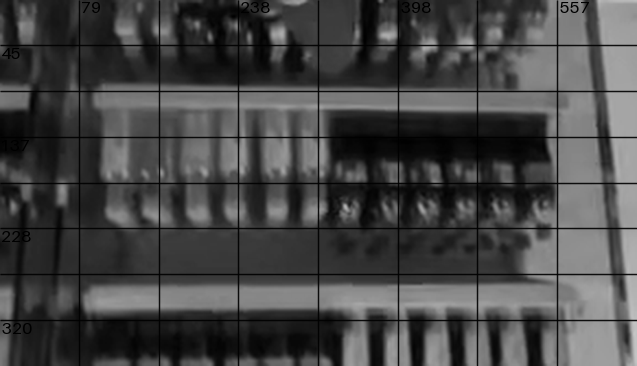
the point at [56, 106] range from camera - 1.19 metres.
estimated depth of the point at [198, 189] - 1.31 metres.
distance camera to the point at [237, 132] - 1.32 metres.
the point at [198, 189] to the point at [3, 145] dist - 0.36 metres.
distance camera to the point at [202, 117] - 1.32 metres.
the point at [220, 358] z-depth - 1.32 metres.
